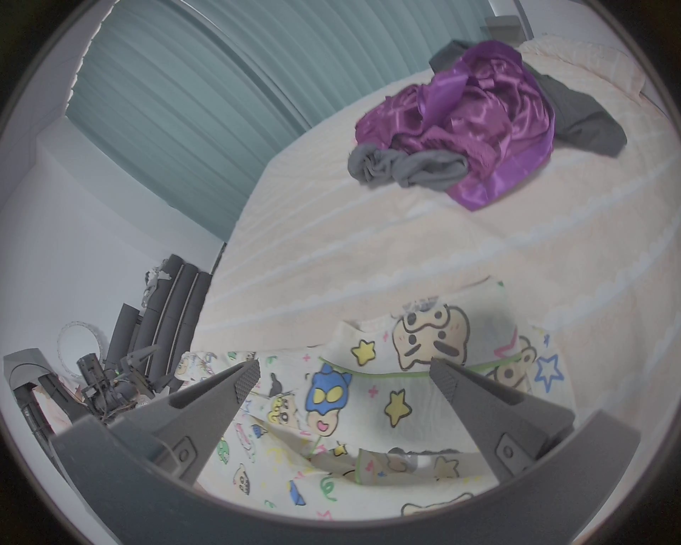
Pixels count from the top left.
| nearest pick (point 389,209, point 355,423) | Point 355,423. |
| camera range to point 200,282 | 163.9 centimetres. |
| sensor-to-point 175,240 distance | 149.6 centimetres. |
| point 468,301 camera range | 9.6 centimetres. |
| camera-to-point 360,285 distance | 19.5 centimetres. |
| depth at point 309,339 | 19.2 centimetres. |
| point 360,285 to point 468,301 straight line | 11.4 centimetres. |
